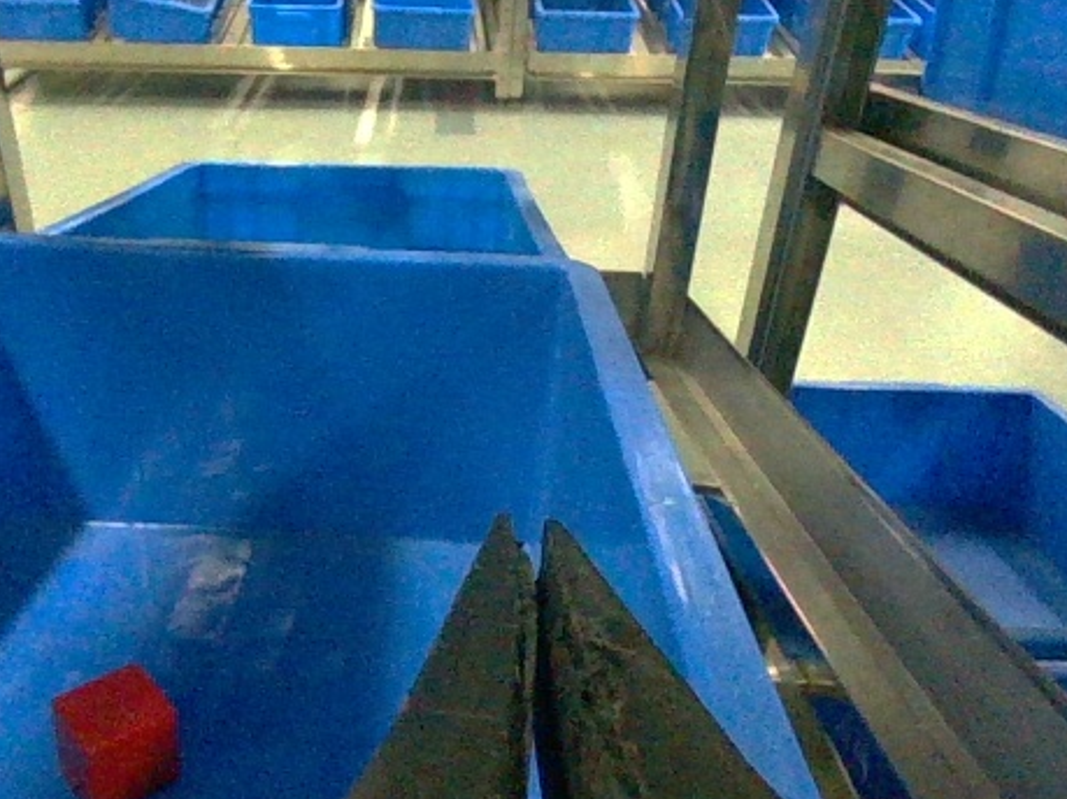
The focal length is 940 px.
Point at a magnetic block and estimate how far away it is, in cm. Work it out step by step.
Pixel: (117, 742)
Opposite edges: (89, 680), (146, 794)
Apparent span = √((146 - 89)² + (794 - 680)²) = 127 px
Real span ≈ 5.0 cm
Distance = focal length × real span / apparent span = 940 × 5.0 / 127 = 37.0 cm
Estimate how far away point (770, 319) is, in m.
0.913
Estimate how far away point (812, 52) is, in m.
0.805
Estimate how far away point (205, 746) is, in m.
0.395
